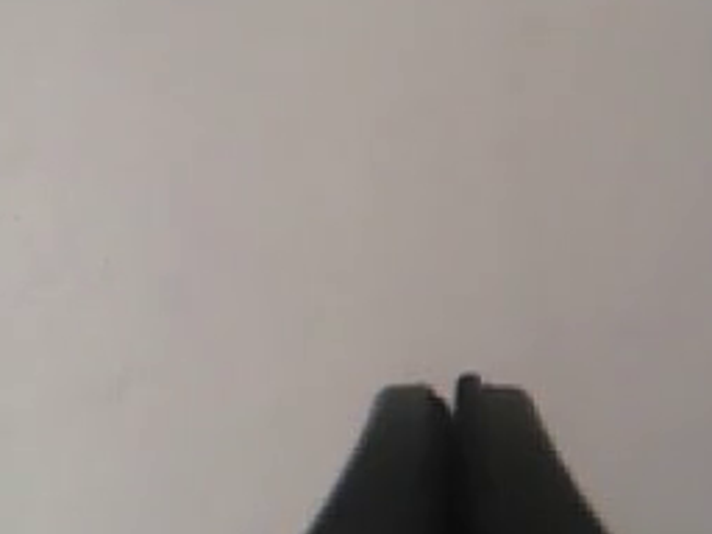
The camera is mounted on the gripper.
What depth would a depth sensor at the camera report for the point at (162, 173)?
Roughly 12.3 inches.
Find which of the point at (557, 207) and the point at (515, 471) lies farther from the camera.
The point at (557, 207).
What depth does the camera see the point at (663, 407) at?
Roughly 11.7 inches.
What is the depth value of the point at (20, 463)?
Roughly 12.1 inches.
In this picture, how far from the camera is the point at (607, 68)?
Roughly 12.0 inches.
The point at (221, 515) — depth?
Roughly 11.9 inches.
